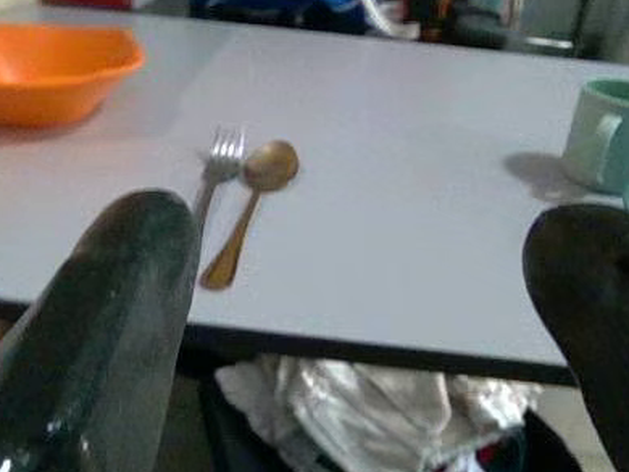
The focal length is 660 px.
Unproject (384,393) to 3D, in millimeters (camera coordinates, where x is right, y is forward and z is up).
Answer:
(97, 912, -215)

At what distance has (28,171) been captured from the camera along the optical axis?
0.46m

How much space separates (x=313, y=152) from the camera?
1.730ft

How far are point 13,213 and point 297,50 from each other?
1.691ft

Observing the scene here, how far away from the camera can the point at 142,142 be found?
0.52 meters

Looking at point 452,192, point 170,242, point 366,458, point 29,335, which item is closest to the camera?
point 29,335

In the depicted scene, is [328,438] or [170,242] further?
[328,438]

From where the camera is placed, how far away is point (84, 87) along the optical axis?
49.9 centimetres

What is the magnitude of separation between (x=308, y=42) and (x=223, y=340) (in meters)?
0.63

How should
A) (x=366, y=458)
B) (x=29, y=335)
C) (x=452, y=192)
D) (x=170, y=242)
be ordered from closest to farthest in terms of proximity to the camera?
1. (x=29, y=335)
2. (x=170, y=242)
3. (x=452, y=192)
4. (x=366, y=458)

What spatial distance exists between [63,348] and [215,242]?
33.6 cm

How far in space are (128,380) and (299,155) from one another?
1.507 feet

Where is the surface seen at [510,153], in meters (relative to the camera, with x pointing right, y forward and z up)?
(0.173, 0.567, 0.073)

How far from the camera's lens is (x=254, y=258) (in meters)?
0.38

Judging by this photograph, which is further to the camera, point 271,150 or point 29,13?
point 29,13

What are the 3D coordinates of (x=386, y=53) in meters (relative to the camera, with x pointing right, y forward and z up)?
(0.097, 0.859, 0.245)

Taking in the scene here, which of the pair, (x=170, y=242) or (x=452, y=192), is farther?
(x=452, y=192)

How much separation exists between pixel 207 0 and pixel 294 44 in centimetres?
27.1

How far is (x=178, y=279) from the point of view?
0.302 ft

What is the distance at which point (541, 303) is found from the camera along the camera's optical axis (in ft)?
0.33

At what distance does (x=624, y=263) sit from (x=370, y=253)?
0.32 meters

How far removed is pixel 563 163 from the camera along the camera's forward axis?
1.776 feet

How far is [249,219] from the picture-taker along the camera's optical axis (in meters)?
0.42
